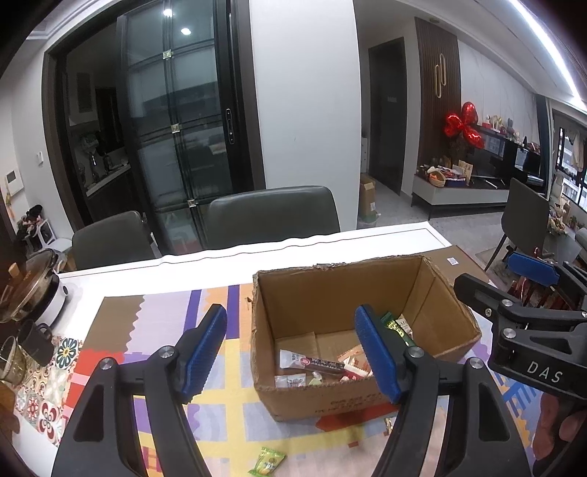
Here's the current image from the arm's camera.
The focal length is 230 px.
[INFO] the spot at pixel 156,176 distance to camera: 124.0 centimetres
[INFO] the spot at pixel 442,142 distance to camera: 197.2 centimetres
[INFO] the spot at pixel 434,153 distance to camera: 205.0 centimetres
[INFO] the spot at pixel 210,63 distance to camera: 90.4 centimetres
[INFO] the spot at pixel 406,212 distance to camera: 228.1 centimetres
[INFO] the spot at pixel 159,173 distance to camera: 123.6 centimetres
